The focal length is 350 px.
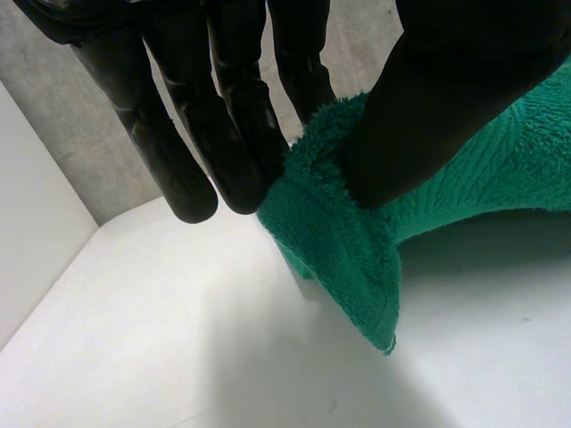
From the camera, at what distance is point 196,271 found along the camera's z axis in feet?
1.112

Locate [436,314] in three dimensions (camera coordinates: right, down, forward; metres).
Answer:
(0.081, 0.052, 0.187)

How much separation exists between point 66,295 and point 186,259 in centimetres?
17.0

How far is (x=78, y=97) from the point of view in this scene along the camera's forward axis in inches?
23.58

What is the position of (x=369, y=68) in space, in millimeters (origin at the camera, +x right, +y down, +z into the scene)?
(160, -286, 669)

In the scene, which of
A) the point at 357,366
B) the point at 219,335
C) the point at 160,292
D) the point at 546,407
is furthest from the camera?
the point at 160,292

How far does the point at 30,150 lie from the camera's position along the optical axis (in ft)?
1.831

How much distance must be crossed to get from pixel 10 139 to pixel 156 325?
0.439 metres

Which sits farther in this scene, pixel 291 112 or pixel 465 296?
pixel 291 112

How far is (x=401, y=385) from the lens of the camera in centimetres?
15.9

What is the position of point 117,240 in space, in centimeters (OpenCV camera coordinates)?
(-26.2, 3.6, 54.0)

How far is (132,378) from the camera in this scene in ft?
0.771

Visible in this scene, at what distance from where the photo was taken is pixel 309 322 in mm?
219

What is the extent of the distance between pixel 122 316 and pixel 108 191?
420mm

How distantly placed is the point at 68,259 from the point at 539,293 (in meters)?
0.579

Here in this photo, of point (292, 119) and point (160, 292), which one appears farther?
point (292, 119)

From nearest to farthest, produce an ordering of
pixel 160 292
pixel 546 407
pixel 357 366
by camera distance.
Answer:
pixel 546 407 → pixel 357 366 → pixel 160 292

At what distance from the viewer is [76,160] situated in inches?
25.00

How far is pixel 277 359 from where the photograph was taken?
201 mm

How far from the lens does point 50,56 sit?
22.42 inches

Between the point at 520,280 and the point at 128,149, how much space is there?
64.0 cm

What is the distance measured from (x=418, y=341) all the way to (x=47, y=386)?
0.274 m

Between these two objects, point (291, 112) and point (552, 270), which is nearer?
point (552, 270)
